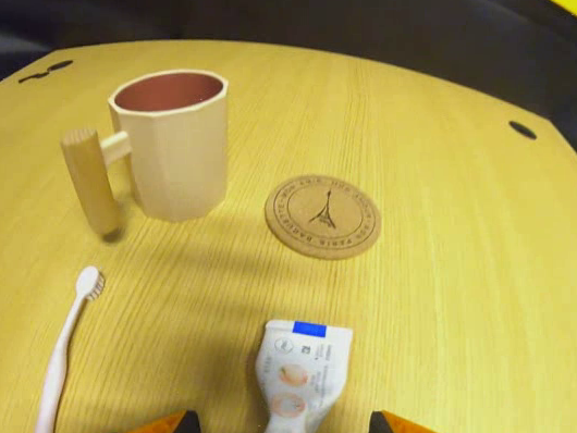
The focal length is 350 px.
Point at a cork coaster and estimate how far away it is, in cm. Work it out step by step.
Pixel: (320, 212)
Opposite edges: (266, 203), (379, 231)
Apparent span = sqrt((379 - 266)^2 + (231 - 203)^2) = 116 px
True span: about 9.3 cm
Depth = focal length * true span / apparent span = 350 * 9.3 / 116 = 28.1 cm
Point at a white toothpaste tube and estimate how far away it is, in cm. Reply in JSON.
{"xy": [305, 350], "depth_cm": 17.6}
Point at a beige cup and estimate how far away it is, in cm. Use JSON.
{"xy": [170, 103], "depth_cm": 22.9}
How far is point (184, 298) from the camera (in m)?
0.222
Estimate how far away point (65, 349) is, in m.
0.186
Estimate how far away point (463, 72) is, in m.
0.478
